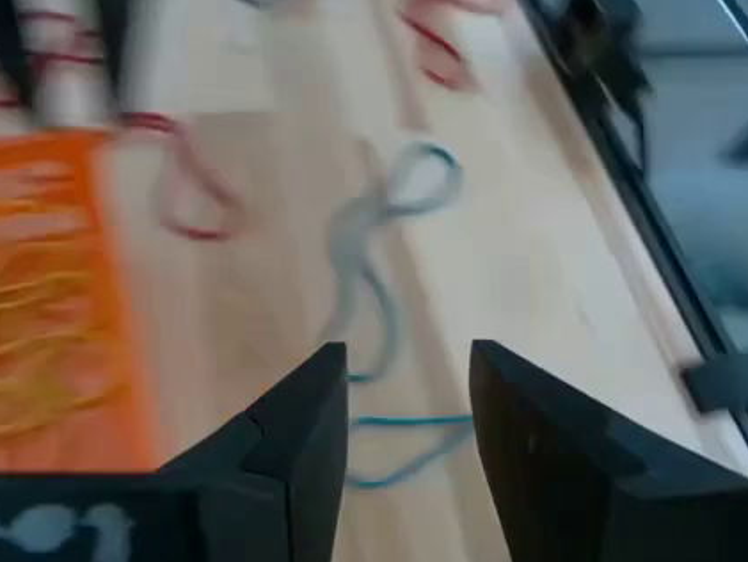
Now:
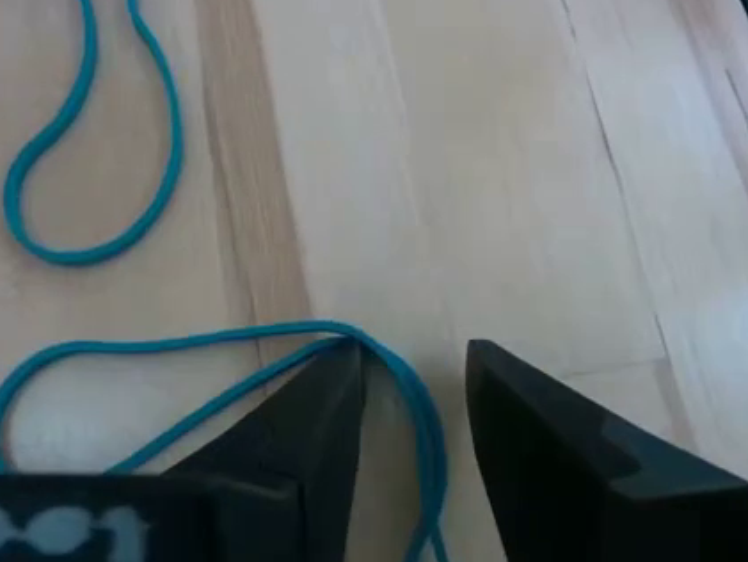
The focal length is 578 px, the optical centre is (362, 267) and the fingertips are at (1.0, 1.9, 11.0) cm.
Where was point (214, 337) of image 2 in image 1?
[421, 420]
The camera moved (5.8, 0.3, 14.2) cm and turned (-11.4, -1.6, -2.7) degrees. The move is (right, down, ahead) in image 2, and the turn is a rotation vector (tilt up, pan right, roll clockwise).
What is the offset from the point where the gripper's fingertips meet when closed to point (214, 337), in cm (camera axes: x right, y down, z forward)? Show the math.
Same point in image 1: (421, 420)
Lens distortion: small
Corrected for the turn = (421, 420) rotated by (11.4, 1.6, 2.7) degrees = (431, 305)
Shift in x = 431 - 214 = 217 px
Pixels from centre = 431 - 362 = 69 px
Depth = (focal length * move right - pixels from centre * move ahead) / shift = (578 * 5.8 - 69 * 14.2) / 217 = (3352.4 - 979.8) / 217 = 2372.6 / 217 = 10.9 cm
Right of the camera = (x - centre x) * depth / focal length = (214 - 362) * 10.9 / 578 = -2.8 cm
Down from the camera = (y - centre y) * depth / focal length = (337 - 267) * 10.9 / 578 = 1.3 cm
Offset = (right, down, depth) - fingertips = (-2.8, 1.3, 10.9) - (1.0, 1.9, 11.0) = (-3.8, -0.6, -0.1) cm
Between the fingers? maybe
